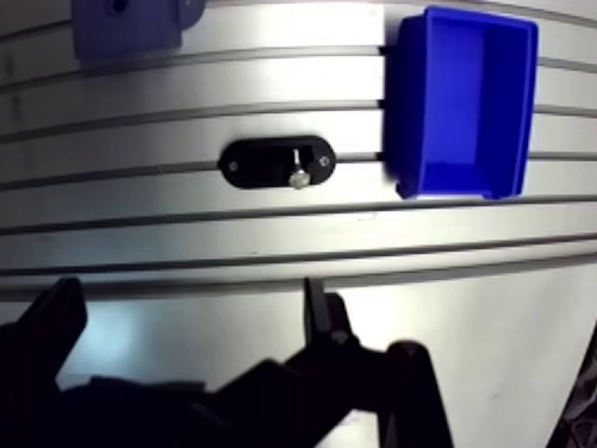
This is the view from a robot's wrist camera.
Operator: Estimate how far from the lens the spot at pixel x=471, y=94 is. [cm] Answer in a sentence.
Robot: That's 40.5cm.
Operator: How far off is the spot at pixel x=366, y=155 from whoever took this picture (cm)? Answer in a sentence.
Robot: Its depth is about 43.1cm.
Operator: Between the spot at pixel x=275, y=43 and the spot at pixel x=468, y=212, which is nearer the lens? Answer in a sentence.
Robot: The spot at pixel x=275, y=43 is closest.
Operator: Tell me the distance from the camera to the spot at pixel x=63, y=47. [cm] Tell me briefly.
Robot: 35.9cm, roughly.
Operator: Find which of the spot at pixel x=275, y=193 and the spot at pixel x=578, y=368 lies farther from the camera. Answer in a sentence.
Robot: It would be the spot at pixel x=578, y=368.
